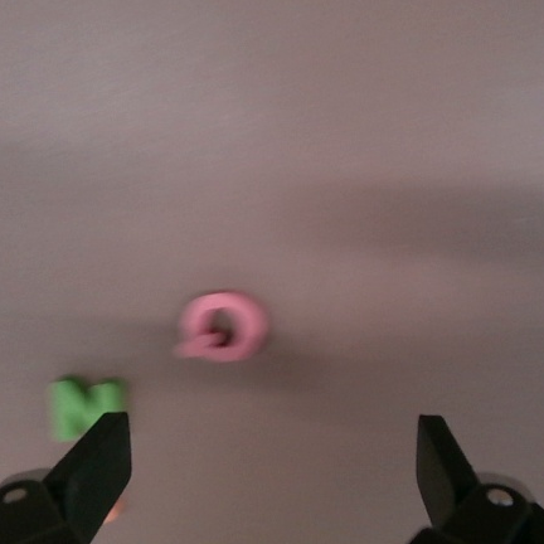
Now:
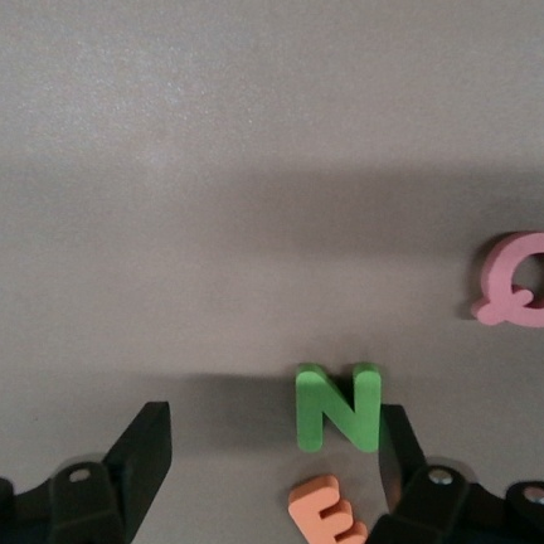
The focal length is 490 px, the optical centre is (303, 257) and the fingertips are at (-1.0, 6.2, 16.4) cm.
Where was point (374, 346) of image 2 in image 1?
[108, 363]
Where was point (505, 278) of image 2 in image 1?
[193, 326]
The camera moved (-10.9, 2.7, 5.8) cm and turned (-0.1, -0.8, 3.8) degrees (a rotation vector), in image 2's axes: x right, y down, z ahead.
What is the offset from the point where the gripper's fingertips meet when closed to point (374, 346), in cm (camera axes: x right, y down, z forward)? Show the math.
Same point in image 1: (108, 363)
Lens distortion: small
Without the rotation = (108, 363) rotated by (0.1, 0.8, -3.8) degrees = (123, 374)
Disparity in x = 123 - 374 = -251 px
Pixels from centre = 123 - 303 = -180 px
Depth = (focal length * move right - pixels from centre * move ahead) / disparity = (490 * (-10.9) - (-180) * 5.8) / (-251) = (-5341 - (-1044)) / (-251) = -4297 / (-251) = 17.1 cm
Right of the camera = (x - centre x) * depth / focal length = (374 - 303) * 17.1 / 490 = 2.5 cm
Down from the camera = (y - centre y) * depth / focal length = (346 - 257) * 17.1 / 490 = 3.1 cm
Offset = (right, down, depth) - fingertips = (2.5, 3.1, 17.1) - (-1.0, 6.2, 16.4) = (3.5, -3.1, 0.7) cm
Between the fingers? no
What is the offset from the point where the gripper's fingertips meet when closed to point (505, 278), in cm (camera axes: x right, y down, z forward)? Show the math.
Same point in image 1: (193, 326)
Lens distortion: small
Without the rotation = (193, 326) rotated by (0.1, 0.8, -3.8) degrees = (205, 332)
Disparity in x = 205 - 505 = -300 px
Pixels from centre = 205 - 303 = -98 px
Depth = (focal length * move right - pixels from centre * move ahead) / disparity = (490 * (-10.9) - (-98) * 5.8) / (-300) = (-5341 - (-568.4)) / (-300) = -4772.6 / (-300) = 15.9 cm
Right of the camera = (x - centre x) * depth / focal length = (505 - 303) * 15.9 / 490 = 6.6 cm
Down from the camera = (y - centre y) * depth / focal length = (278 - 257) * 15.9 / 490 = 0.7 cm
Offset = (right, down, depth) - fingertips = (6.6, 0.7, 15.9) - (-1.0, 6.2, 16.4) = (7.6, -5.5, -0.5) cm
Between the fingers? no
